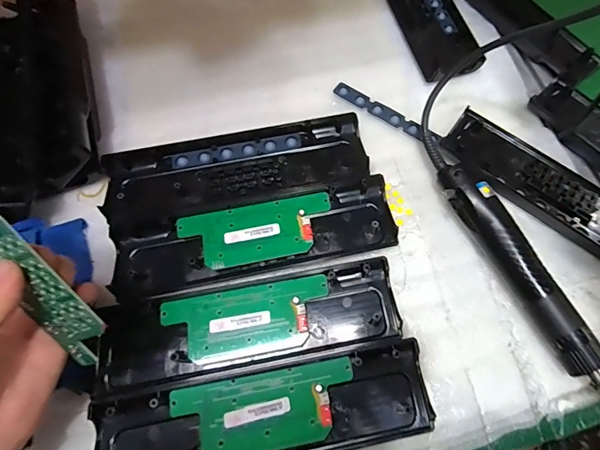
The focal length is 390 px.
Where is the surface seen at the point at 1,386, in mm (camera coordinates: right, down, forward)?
(-171, 93, 254)

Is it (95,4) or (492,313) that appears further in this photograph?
(95,4)

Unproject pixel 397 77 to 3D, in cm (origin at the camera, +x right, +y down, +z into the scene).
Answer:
(11.2, -16.8, 42.7)

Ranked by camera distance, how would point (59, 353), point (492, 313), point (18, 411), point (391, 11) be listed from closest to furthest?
point (18, 411) → point (59, 353) → point (492, 313) → point (391, 11)

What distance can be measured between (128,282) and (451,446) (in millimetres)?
293

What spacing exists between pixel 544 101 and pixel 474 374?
0.293 m

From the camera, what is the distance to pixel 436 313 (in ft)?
1.086

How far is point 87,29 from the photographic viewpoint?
1.563 feet

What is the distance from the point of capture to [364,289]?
33.7 cm

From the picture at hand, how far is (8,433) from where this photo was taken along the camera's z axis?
0.847 ft

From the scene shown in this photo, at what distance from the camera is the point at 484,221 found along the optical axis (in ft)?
1.054

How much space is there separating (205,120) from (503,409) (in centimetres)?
38.4

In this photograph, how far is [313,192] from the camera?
0.370 m

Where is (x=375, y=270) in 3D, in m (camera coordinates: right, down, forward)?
(0.067, 0.039, 0.341)

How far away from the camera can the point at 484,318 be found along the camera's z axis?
0.324 m

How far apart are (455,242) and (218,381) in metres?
0.233

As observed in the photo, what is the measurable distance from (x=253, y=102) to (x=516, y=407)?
37.8 centimetres

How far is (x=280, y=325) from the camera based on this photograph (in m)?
0.329

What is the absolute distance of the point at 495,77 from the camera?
414 mm

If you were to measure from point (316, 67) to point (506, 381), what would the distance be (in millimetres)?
363

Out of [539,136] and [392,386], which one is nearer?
[392,386]

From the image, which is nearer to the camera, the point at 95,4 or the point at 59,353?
the point at 59,353

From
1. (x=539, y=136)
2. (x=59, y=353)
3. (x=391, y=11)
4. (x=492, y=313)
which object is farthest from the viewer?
(x=391, y=11)
